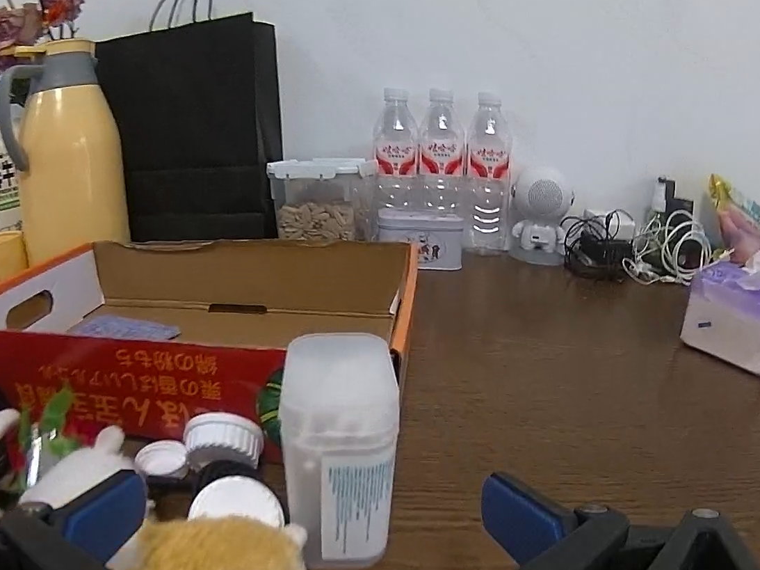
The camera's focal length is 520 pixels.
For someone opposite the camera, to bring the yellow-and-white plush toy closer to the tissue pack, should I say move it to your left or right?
left
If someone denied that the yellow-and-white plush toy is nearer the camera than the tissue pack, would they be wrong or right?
wrong
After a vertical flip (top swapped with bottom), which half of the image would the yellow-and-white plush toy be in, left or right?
left
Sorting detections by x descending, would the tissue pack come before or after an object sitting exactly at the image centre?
before
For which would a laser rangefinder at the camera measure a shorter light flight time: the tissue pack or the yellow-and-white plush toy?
the yellow-and-white plush toy
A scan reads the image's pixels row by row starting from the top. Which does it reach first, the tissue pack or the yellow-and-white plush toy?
the tissue pack
